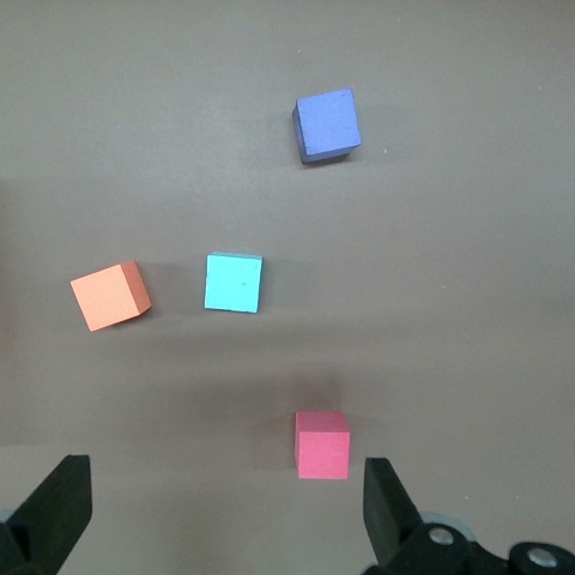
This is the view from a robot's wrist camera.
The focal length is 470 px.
In a pixel editor, which arrow, right or left, would you hold to drag a marker placed on the blue block seen at (x=328, y=134) over to the resting block seen at (x=113, y=296)?

left

Exchanging the resting block seen at (x=113, y=296) with the blue block seen at (x=328, y=134), does the blue block seen at (x=328, y=134) travel toward the image's left or right side?

left

